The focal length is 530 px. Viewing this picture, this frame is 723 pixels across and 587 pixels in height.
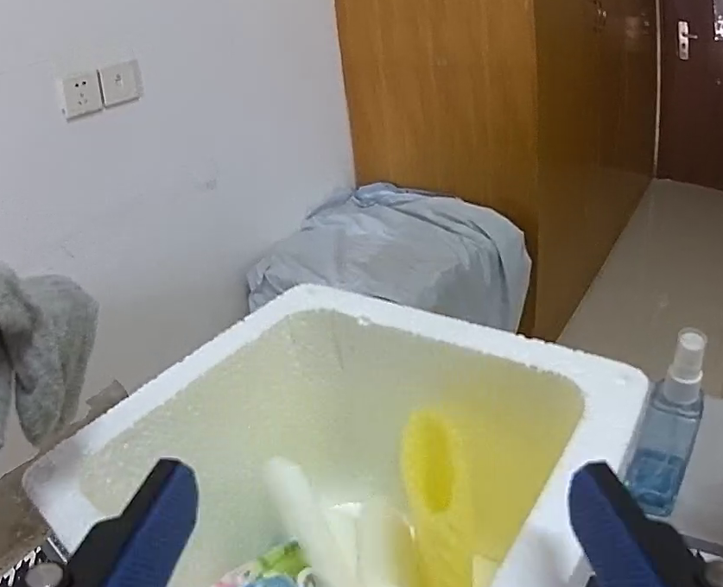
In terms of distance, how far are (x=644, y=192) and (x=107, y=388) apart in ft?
10.156

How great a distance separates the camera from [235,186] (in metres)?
1.266

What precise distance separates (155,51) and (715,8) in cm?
330.5

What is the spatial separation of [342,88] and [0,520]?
4.757ft

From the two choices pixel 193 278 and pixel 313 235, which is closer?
pixel 193 278

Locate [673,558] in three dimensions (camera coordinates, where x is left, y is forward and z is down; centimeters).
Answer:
(-5.2, 6.9, 4.4)

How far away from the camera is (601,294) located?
1.960 meters

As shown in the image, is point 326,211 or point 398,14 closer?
point 398,14

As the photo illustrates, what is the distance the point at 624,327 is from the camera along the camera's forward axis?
175.2 centimetres

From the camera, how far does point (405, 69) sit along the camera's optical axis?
4.445 feet

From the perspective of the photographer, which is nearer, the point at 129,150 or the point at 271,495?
the point at 271,495

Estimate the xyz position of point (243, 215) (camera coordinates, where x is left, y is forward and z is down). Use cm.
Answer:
(29.9, 131.0, -19.9)

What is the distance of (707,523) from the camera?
0.882ft

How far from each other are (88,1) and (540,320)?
1.441 m

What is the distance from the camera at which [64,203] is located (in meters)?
0.923

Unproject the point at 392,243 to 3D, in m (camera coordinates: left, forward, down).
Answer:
(-0.076, 1.307, -0.125)

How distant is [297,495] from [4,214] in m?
0.888

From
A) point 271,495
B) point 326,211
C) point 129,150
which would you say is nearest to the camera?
point 271,495

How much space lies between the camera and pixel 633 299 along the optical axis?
6.235ft

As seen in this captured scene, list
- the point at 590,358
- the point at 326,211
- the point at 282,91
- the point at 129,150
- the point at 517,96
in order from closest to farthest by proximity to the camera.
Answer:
1. the point at 590,358
2. the point at 129,150
3. the point at 517,96
4. the point at 282,91
5. the point at 326,211

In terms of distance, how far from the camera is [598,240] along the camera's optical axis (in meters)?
1.987

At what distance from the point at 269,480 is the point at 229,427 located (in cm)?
4.6

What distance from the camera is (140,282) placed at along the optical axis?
3.635ft
